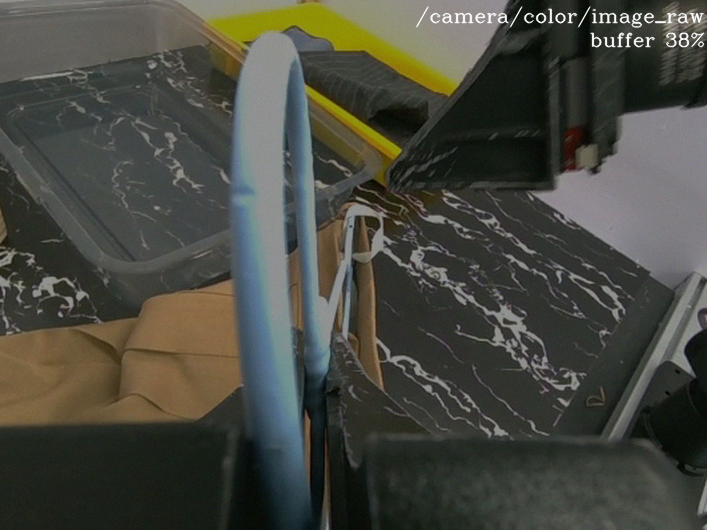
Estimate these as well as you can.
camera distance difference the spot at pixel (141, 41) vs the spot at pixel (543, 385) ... 20.7 centimetres.
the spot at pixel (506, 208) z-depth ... 69.5 centimetres.
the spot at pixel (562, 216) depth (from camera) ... 72.0 centimetres.
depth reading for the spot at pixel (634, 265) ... 68.3 centimetres.
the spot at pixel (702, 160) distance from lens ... 64.9 centimetres.
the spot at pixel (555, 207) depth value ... 73.6 centimetres.
